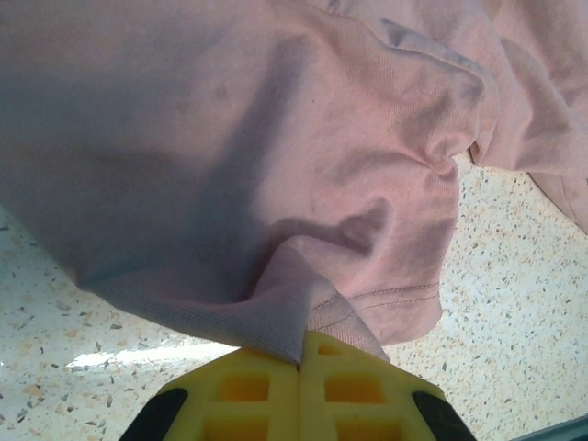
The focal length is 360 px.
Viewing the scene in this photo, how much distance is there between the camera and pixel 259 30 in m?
0.136

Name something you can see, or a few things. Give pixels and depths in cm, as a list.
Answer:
- cloth [230, 138]: 13.5 cm

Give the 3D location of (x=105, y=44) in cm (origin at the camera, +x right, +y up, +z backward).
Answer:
(-6.1, 5.7, -11.5)

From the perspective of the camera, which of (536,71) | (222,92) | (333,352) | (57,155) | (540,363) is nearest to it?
(333,352)

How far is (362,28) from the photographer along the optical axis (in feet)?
0.469

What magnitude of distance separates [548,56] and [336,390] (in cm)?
22.4

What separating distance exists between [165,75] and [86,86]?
25 mm

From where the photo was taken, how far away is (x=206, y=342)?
0.143 meters

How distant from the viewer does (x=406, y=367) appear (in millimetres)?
193

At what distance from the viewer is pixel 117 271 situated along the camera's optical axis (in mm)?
121

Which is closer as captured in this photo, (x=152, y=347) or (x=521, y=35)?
(x=152, y=347)

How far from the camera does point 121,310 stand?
118 millimetres

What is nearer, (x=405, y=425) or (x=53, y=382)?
(x=405, y=425)

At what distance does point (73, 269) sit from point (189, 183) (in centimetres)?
4.8

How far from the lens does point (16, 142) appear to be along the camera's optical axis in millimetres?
107

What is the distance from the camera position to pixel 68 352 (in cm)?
12.2

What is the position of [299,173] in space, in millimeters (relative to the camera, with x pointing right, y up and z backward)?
(2, 19, -149)

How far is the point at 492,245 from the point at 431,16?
13.2 centimetres
